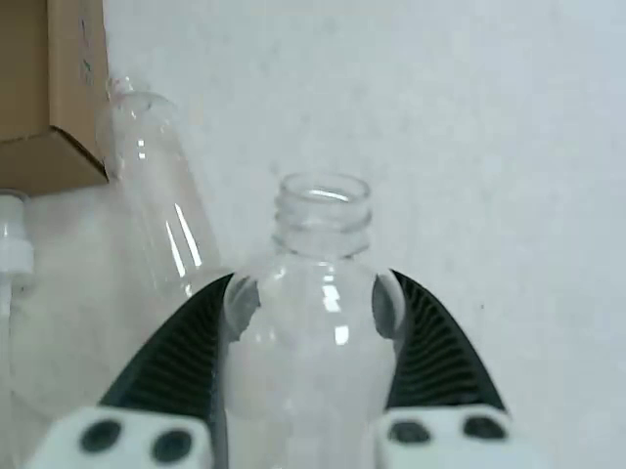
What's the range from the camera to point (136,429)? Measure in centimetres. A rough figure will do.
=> 7 centimetres
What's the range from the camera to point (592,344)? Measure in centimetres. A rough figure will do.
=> 22 centimetres
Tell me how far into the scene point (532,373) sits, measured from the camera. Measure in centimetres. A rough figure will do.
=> 21 centimetres
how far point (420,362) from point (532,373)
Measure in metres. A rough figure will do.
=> 0.14 metres
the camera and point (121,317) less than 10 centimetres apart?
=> nope
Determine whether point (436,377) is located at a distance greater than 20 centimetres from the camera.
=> nope
